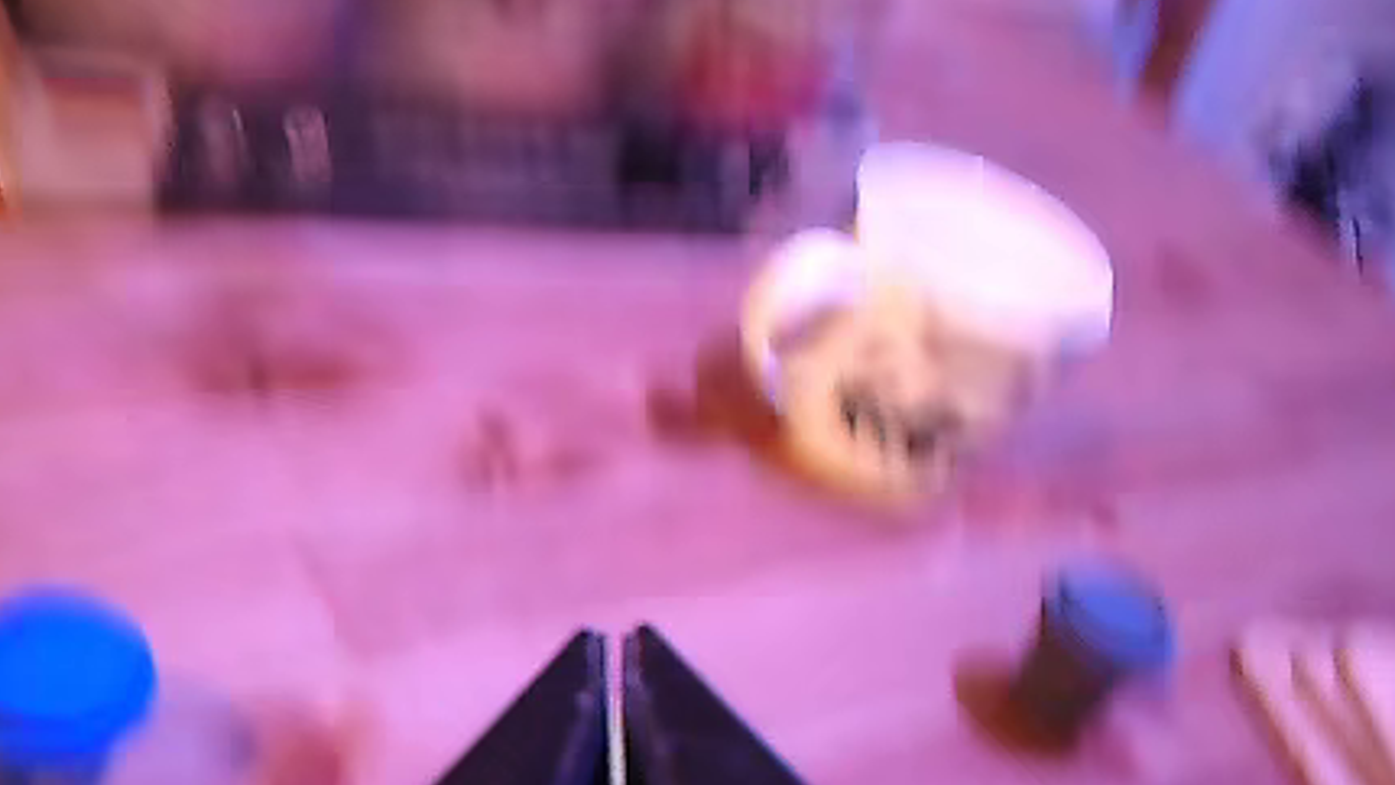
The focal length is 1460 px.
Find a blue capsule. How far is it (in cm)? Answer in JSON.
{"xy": [47, 702], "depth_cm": 26.5}
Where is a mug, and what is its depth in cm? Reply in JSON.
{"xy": [929, 332], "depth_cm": 42.9}
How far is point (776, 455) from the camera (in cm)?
47.0
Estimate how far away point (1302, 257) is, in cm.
75.6
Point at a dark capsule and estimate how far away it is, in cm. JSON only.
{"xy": [1094, 643], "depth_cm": 38.2}
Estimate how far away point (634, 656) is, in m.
0.13
